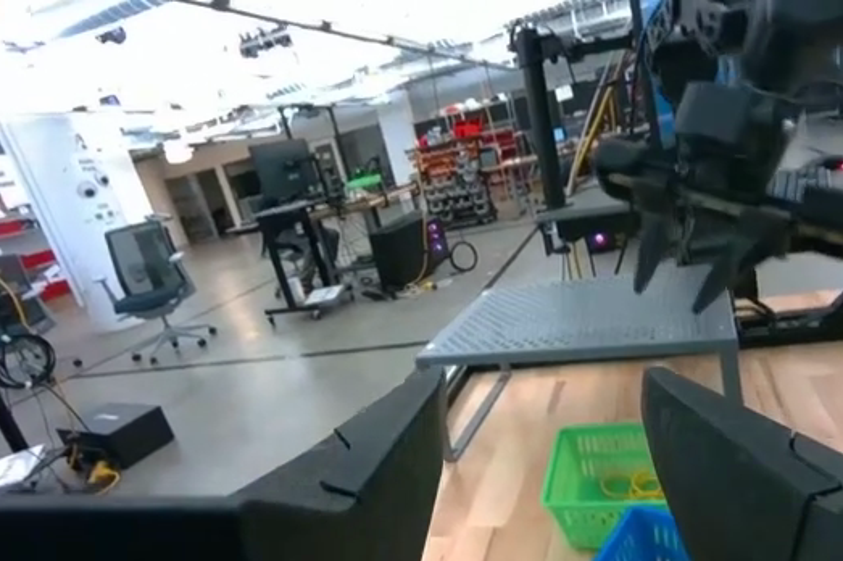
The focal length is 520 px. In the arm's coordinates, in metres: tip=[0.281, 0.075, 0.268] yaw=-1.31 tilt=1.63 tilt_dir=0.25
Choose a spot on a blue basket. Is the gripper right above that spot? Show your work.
Blue basket: pixel (643, 547)
Where the gripper would land: below the picture
Gap right in the picture ≈ 0.038 m
Gap up in the picture ≈ 0.216 m
Picture right, in the arm's axes = (cos(yaw), sin(yaw)) = (cos(-1.31), sin(-1.31)) = (0.258, -0.966)
Picture up, in the arm's axes = (-sin(yaw), cos(yaw)) = (0.966, 0.258)
Move = gap right · picture right + gap up · picture up = 0.038 · (0.258, -0.966) + 0.216 · (0.966, 0.258) = (0.218, 0.019) m
Target = tip + move = (0.281, 0.075) + (0.218, 0.019) = (0.499, 0.094) m
Distance to move = √(0.218² + 0.019²) = 0.219 m
Lined up (within 0.02 m)? 0.219 ≥ 0.02, so no
